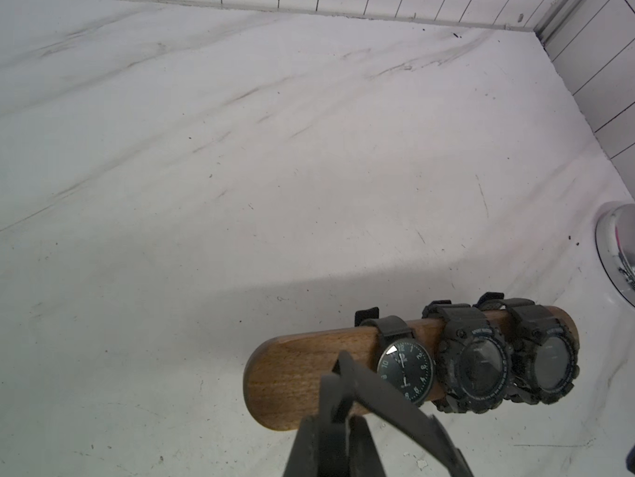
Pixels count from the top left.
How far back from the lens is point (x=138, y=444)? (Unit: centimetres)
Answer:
I'd say 22 cm.
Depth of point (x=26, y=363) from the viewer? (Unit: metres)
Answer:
Roughly 0.23 m.
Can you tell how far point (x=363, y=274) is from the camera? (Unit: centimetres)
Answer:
31 cm, roughly.
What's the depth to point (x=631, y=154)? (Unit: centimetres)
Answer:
48 cm.
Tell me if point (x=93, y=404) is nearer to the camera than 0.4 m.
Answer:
Yes
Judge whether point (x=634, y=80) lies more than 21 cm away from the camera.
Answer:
Yes
